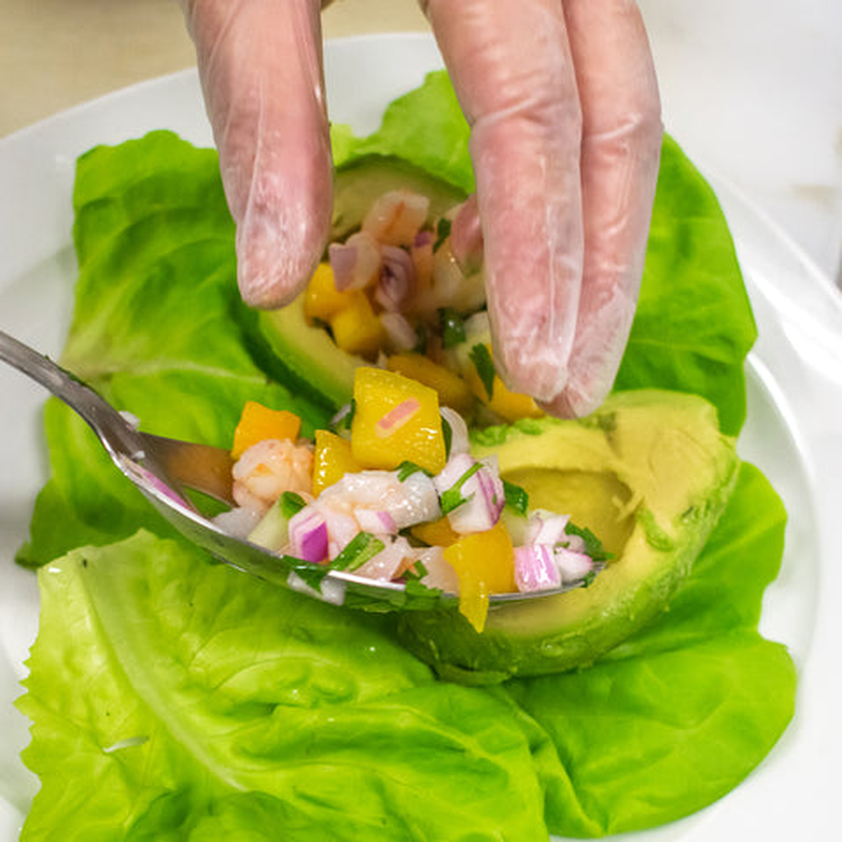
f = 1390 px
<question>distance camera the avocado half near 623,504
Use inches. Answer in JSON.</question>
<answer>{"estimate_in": 11.3}</answer>
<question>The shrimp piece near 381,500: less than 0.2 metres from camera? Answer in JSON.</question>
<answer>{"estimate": false}</answer>
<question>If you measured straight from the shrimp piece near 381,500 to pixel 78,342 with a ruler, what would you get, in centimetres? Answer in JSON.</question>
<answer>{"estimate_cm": 9.6}</answer>
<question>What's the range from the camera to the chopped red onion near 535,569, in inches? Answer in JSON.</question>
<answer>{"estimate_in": 10.3}</answer>
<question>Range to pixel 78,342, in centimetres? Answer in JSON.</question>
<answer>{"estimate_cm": 31.3}</answer>
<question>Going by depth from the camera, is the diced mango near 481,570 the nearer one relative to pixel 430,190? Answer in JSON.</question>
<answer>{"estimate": true}</answer>
